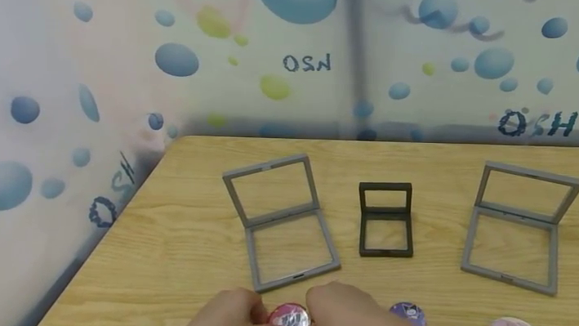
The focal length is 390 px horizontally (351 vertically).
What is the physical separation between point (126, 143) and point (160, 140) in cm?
6.4

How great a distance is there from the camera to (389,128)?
689 mm

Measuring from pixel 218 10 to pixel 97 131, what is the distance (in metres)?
0.256

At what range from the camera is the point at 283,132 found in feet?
2.462

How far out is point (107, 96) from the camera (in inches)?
24.32

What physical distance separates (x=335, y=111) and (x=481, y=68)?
0.258 metres

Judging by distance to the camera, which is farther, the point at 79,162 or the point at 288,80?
the point at 288,80

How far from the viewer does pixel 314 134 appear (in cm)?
73.6

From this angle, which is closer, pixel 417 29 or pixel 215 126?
pixel 417 29

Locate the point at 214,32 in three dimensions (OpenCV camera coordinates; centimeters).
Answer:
(-11.6, -22.7, 61.4)

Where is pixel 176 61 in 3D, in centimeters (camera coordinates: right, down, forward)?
(-18.3, -19.0, 66.6)

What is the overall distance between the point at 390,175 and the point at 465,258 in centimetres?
17.4

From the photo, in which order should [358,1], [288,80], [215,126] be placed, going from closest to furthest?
[358,1] < [288,80] < [215,126]

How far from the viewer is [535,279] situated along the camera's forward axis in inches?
17.35

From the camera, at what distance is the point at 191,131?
2.514 feet

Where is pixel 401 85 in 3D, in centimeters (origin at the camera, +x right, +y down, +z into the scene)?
(18.7, -14.4, 62.1)

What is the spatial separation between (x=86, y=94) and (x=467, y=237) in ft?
1.838

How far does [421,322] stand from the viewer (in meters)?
0.432

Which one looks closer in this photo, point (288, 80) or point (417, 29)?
point (417, 29)

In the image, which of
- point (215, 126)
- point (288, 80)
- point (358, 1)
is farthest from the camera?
point (215, 126)

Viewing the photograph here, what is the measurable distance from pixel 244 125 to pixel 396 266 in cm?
41.4

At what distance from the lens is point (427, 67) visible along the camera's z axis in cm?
58.4

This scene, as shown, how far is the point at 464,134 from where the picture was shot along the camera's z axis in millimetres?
661
